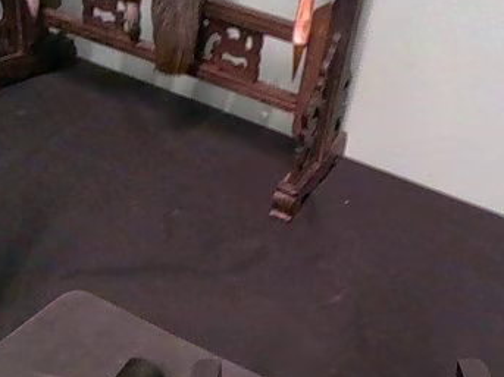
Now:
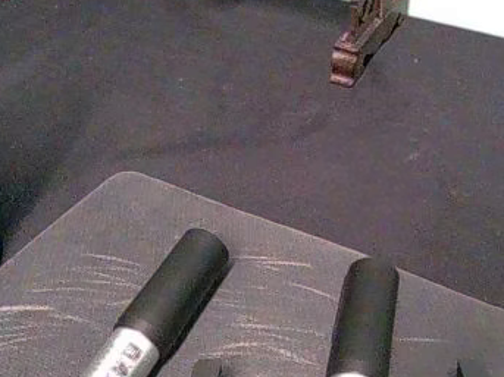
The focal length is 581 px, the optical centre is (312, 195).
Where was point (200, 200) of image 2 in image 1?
[144, 325]
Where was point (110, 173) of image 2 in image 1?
[62, 291]
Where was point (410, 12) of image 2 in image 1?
[346, 154]
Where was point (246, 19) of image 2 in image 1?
[199, 145]
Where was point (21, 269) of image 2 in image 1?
out of view
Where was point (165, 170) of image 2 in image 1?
[113, 292]
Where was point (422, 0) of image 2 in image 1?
[357, 146]
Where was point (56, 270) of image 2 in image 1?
out of view
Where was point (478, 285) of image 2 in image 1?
out of view
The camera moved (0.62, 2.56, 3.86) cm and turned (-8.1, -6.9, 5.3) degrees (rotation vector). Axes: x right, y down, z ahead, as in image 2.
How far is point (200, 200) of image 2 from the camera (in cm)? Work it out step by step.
In image 1: (144, 325)
Lens distortion: small
Corrected for the turn = (144, 325) rotated by (8.1, 6.9, -5.3) degrees = (229, 250)
Disparity in y = 250 − 200 = 50 px
Pixels from centre = 250 − 195 = 55 px
Depth = (focal length × move down − pixels from centre × move ahead) / disparity = (581 × 2.56 − 55 × 3.86) / 50 = (1487.36 − 212.3) / 50 = 1275.06 / 50 = 25.5 cm
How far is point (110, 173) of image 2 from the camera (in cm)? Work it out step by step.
In image 1: (62, 291)
Lens distortion: small
Corrected for the turn = (62, 291) rotated by (8.1, 6.9, -5.3) degrees = (150, 224)
Disparity in y = 224 − 173 = 51 px
Pixels from centre = 224 − 195 = 29 px
Depth = (focal length × move down − pixels from centre × move ahead) / disparity = (581 × 2.56 − 29 × 3.86) / 51 = (1487.36 − 111.94) / 51 = 1375.42 / 51 = 27.0 cm
